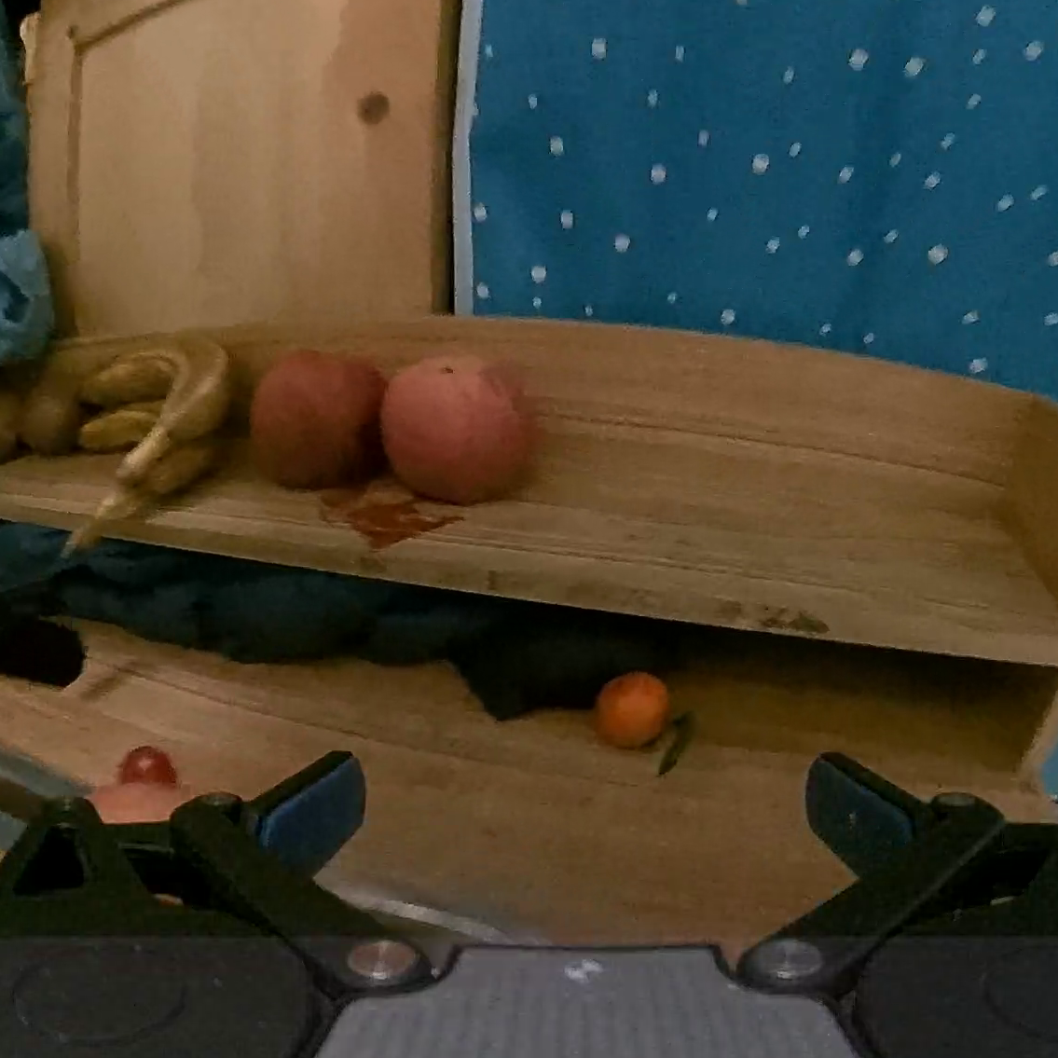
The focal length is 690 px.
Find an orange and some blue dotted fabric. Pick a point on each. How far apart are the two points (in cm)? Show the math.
Orange: pixel (632, 708), depth ≈ 24.8 cm
Blue dotted fabric: pixel (1041, 170), depth ≈ 21.0 cm
Offset across the image ≈ 29.1 cm
Depth offset = 24.8 - 21.0 = 3.8 cm
Distance = √(offset across the image² + depth offset²) = √(29.1² + 3.8²) = 29.3 cm
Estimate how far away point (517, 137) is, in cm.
27.0
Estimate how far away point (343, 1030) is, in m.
0.044
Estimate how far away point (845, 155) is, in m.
0.242
